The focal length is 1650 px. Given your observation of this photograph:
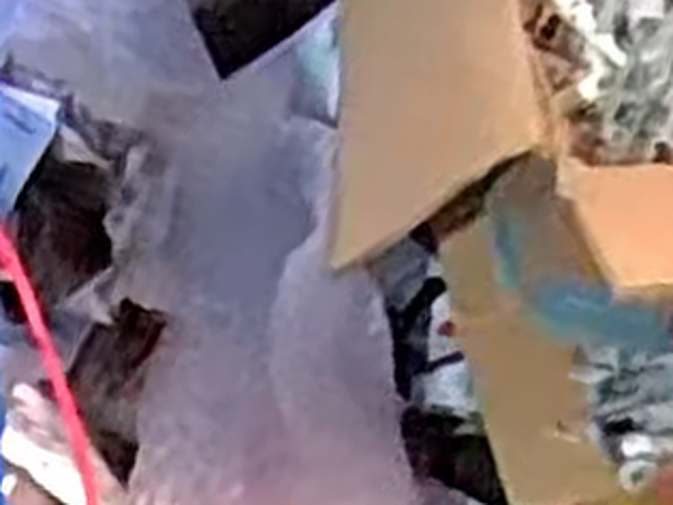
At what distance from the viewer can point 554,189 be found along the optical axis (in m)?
0.80

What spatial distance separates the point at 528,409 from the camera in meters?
0.94

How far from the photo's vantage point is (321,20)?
1057 millimetres

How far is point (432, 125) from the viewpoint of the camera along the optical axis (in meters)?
1.04

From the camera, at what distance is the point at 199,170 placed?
3.253 ft

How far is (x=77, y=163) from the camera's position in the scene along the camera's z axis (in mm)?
979

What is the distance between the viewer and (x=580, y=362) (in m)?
0.94

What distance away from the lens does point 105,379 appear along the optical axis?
3.478 ft

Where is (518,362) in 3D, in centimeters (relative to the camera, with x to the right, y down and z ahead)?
(9.9, 6.0, 94.3)

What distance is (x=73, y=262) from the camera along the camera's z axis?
3.322ft
